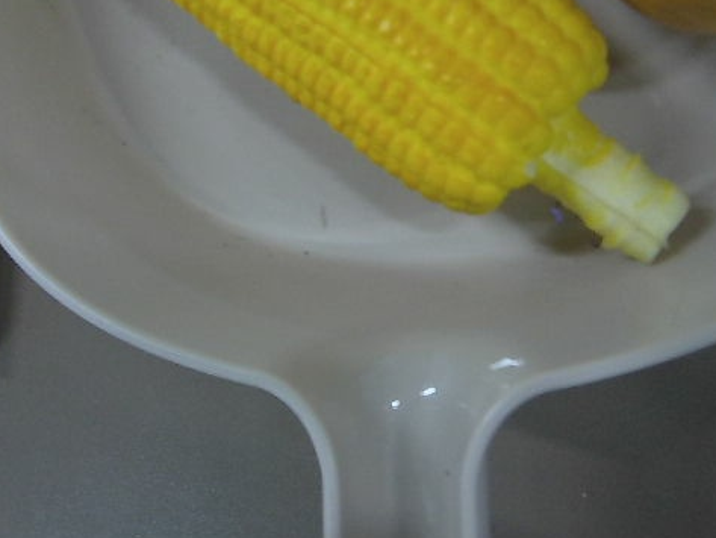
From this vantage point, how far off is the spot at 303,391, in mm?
Estimated at 128 millimeters.
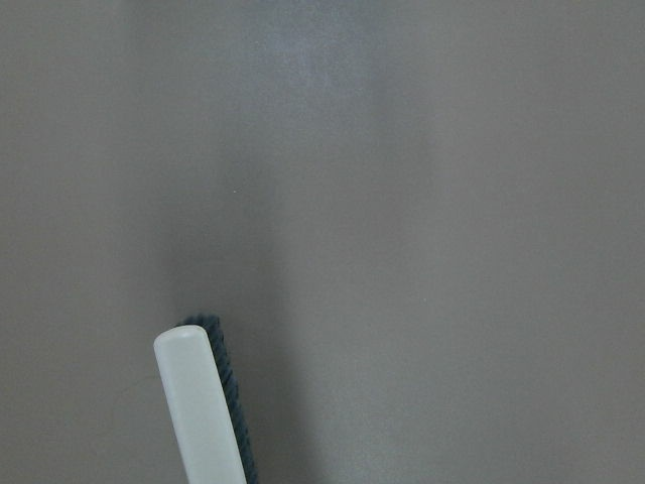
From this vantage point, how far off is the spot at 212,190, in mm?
Estimated at 375 millimeters.
